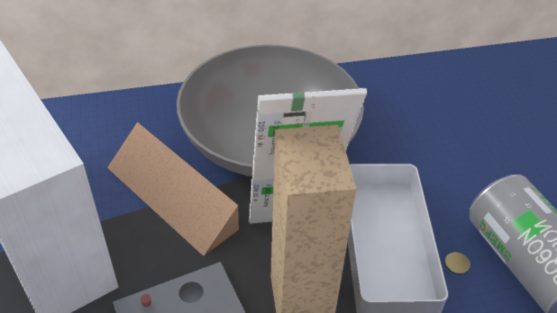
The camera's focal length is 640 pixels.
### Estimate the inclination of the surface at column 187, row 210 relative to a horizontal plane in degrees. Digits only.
40

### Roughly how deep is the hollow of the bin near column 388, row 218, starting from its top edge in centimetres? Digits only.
2.9

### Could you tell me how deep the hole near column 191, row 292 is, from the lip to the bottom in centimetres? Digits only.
1.0

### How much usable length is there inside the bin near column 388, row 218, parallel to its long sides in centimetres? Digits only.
15.4

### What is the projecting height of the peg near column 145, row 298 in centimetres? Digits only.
0.7

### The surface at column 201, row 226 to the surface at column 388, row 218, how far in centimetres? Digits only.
18.3

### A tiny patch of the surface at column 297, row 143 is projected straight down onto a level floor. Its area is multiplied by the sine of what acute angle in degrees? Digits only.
90

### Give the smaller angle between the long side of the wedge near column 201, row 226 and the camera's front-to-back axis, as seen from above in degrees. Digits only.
46

